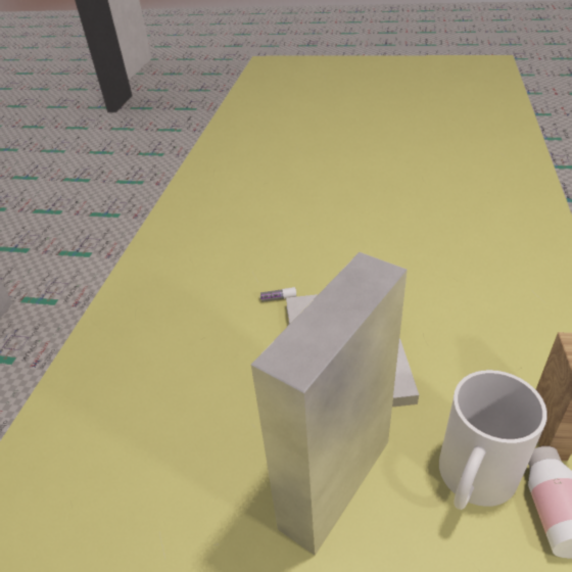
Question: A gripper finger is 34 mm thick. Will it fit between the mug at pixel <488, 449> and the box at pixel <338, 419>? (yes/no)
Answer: Yes

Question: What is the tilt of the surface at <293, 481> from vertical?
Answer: Approx. 0°

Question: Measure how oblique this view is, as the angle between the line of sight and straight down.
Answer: Approx. 49°

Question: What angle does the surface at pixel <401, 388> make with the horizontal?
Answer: Approx. 0°

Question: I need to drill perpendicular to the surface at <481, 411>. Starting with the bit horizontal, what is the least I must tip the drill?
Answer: Approx. 0°

